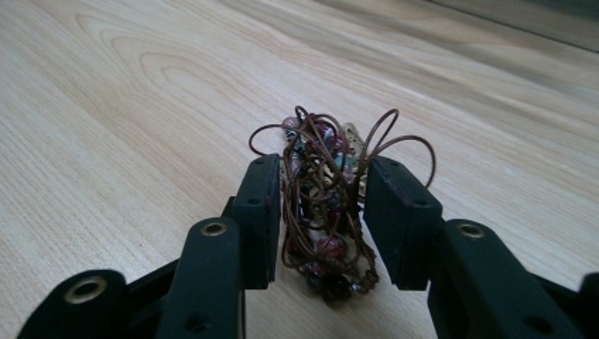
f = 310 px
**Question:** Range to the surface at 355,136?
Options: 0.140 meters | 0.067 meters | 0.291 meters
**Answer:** 0.140 meters

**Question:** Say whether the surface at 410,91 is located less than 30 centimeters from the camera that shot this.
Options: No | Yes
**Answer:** Yes

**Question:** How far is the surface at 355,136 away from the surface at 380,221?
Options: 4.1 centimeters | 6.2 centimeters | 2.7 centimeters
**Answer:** 6.2 centimeters

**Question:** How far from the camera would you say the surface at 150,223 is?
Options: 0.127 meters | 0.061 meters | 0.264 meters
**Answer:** 0.127 meters

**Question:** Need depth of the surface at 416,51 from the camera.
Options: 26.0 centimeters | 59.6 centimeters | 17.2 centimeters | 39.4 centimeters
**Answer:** 17.2 centimeters

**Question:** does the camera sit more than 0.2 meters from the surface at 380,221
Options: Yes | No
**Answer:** No

